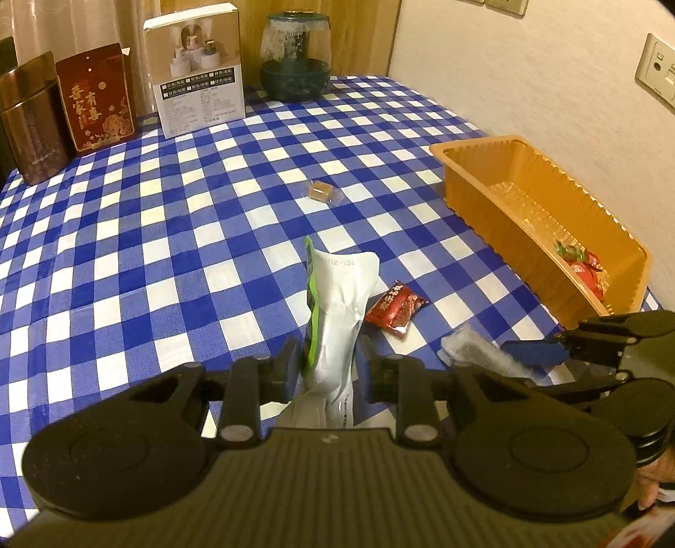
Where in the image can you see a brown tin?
[32, 122]

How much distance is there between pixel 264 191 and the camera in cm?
33.6

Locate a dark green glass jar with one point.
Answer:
(295, 59)

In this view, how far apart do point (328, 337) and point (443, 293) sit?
0.158 m

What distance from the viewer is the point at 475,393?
2.84 inches

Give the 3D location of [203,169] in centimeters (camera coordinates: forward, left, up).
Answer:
(36.0, 15.7, 12.2)

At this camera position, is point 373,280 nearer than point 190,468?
No

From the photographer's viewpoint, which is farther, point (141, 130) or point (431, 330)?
point (141, 130)

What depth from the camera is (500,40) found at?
0.390 metres

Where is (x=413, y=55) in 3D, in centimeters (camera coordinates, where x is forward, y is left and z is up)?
(58.3, -19.5, 48.1)

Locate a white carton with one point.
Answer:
(198, 72)

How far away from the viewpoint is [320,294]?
15.8 centimetres

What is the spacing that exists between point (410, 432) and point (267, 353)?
174 millimetres

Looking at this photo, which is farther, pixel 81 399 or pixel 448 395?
pixel 81 399

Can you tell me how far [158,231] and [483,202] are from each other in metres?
0.327

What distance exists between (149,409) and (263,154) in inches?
14.81

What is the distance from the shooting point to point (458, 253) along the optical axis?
0.985ft

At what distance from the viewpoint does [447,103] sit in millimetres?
566

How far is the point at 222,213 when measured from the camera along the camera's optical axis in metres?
0.311

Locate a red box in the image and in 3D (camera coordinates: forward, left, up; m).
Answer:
(99, 99), at (0.325, 0.340, 0.248)

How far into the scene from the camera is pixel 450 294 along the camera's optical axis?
0.873 feet
